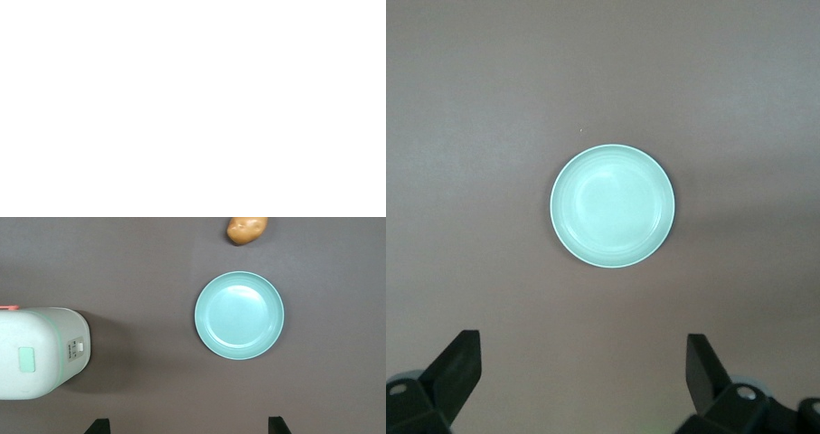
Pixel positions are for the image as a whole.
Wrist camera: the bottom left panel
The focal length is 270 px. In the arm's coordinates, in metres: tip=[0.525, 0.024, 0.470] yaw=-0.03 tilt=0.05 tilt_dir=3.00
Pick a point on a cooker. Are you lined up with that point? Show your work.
Cooker: at (33, 353)
Where the gripper would land: (215, 321)
Offset right in the picture ≈ -0.307 m
Offset up in the picture ≈ -0.031 m
Picture right, in the arm's axes = (cos(yaw), sin(yaw)) = (cos(-0.03), sin(-0.03)) = (1.000, -0.030)
Picture up, in the arm's axes = (-sin(yaw), cos(yaw)) = (0.030, 1.000)
Move = offset right * picture right + offset up * picture up = -0.307 * (1.000, -0.030) + (-0.031) * (0.030, 1.000) = (-0.308, -0.022) m
New position = tip + move = (0.525, 0.024) + (-0.308, -0.022) = (0.217, 0.002) m
Distance to move = sqrt((-0.308)^2 + (-0.022)^2) = 0.309 m
Lined up (within 0.02 m)? 0.309 >= 0.02, so no
